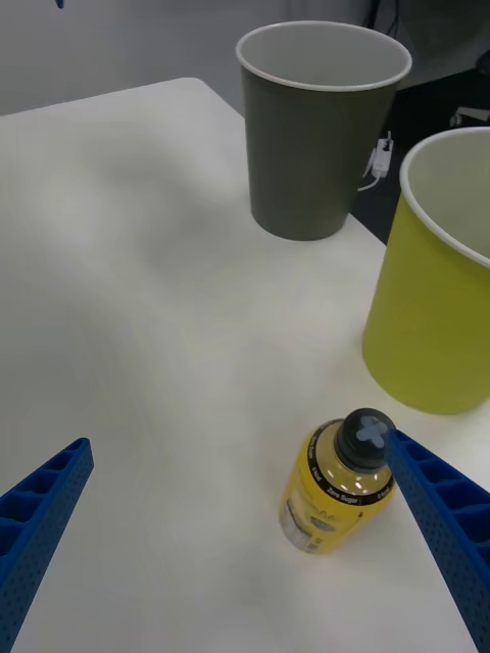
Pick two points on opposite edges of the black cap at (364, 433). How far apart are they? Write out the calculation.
True span ≈ 3.4 cm
Endpoints: (354, 470), (371, 409)
Span in the image = √((371 - 354)² + (470 - 409)²) = 63 px
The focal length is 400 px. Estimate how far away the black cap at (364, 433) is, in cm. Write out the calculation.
Depth = focal length × true span / span in the image = 400 × 3.4 / 63 = 21.6 cm
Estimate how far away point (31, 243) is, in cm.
60.0
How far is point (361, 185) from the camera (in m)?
1.98
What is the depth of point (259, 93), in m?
0.45
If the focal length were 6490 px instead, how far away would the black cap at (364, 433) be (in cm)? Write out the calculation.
Depth = focal length × true span / span in the image = 6490 × 3.4 / 63 = 350.3 cm
